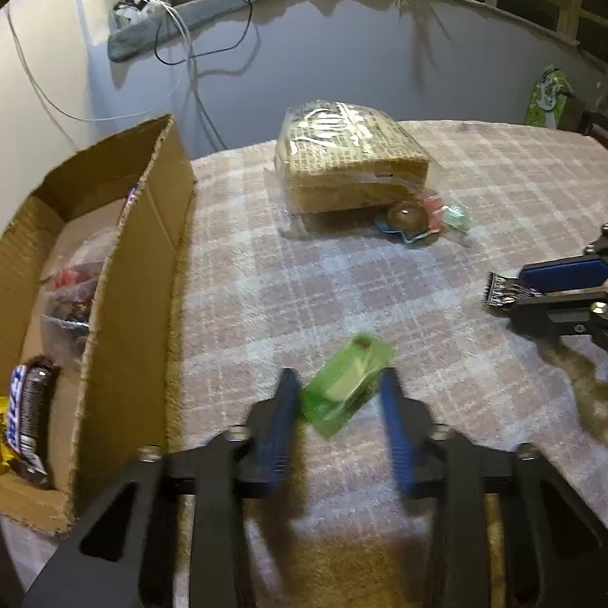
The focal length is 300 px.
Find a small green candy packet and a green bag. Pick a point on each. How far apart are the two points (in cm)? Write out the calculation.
Small green candy packet: at (344, 390), depth ≈ 11.9 cm
Green bag: at (547, 94), depth ≈ 55.7 cm
Offset across the image ≈ 89.7 cm
Depth offset = 55.7 - 11.9 = 43.8 cm
Total distance = sqrt(offset across the image^2 + depth offset^2) = sqrt(89.7^2 + 43.8^2) = 99.8 cm
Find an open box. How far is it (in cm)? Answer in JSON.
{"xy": [150, 211], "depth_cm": 12.5}
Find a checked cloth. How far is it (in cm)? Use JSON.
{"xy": [296, 279], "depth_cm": 15.8}
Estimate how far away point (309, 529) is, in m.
0.090
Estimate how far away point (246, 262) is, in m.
0.165
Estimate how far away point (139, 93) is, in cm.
39.6
